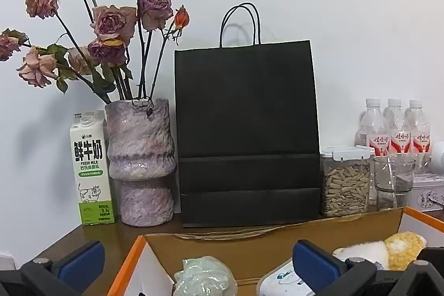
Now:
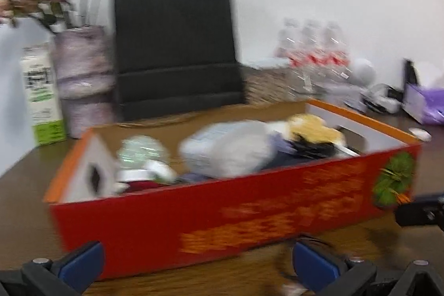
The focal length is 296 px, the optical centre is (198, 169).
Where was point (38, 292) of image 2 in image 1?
on the gripper
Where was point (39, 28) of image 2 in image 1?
[91, 94]
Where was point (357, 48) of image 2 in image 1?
[438, 129]
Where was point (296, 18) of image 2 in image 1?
[378, 98]
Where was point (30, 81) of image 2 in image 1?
[80, 153]
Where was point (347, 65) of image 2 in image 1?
[428, 150]
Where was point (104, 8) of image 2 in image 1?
[165, 79]
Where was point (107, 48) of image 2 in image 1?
[166, 126]
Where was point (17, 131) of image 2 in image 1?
[63, 204]
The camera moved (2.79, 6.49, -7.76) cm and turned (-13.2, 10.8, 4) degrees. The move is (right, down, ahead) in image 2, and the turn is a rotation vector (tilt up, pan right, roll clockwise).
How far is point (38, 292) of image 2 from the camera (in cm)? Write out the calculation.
In image 1: it moves with the camera, so can't triangulate
Estimated depth ~ 7.4 cm
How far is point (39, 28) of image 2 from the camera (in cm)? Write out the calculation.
In image 1: (91, 94)
Lens distortion: too large to triangulate
Estimated depth ~ 61.7 cm
